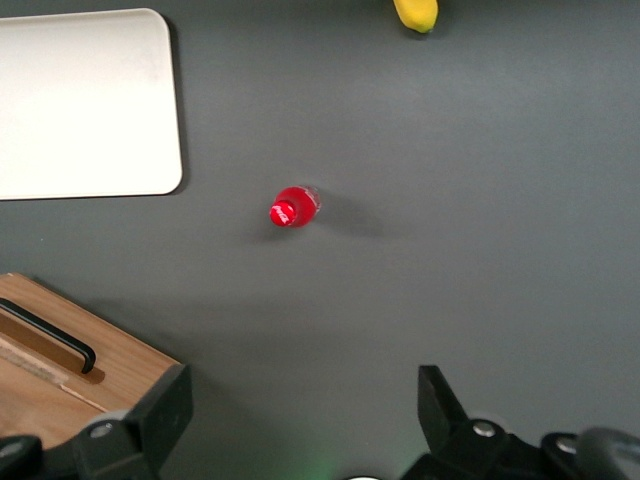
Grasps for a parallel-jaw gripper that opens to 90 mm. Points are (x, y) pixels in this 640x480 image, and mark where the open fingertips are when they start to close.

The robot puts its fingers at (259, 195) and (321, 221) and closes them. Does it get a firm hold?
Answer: Yes

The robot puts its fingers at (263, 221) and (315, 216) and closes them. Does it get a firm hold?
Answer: Yes

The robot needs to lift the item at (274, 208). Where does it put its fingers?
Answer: [[263, 195], [316, 223]]

